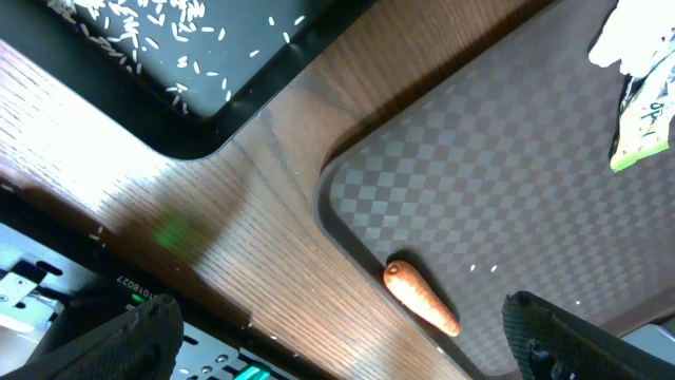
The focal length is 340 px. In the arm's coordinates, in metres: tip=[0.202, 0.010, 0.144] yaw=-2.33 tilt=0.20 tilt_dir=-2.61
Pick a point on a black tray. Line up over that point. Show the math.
Black tray: at (186, 136)
Where the gripper would land: (294, 130)
Error right in the image: about -0.064 m
Error up in the image: about 0.006 m
Image right, in the arm's axes = (cos(yaw), sin(yaw)) = (cos(-2.33), sin(-2.33)) = (-0.688, -0.725)
Image up, in the arm's axes = (-sin(yaw), cos(yaw)) = (0.725, -0.688)
Move = error right * image right + error up * image up = -0.064 * (-0.688, -0.725) + 0.006 * (0.725, -0.688) = (0.048, 0.042) m
Target = tip + move = (0.202, 0.010) + (0.048, 0.042) = (0.250, 0.052) m
Length of the move = sqrt(0.048^2 + 0.042^2) = 0.064 m
Already lined up (within 0.02 m)? 0.064 >= 0.02, so no
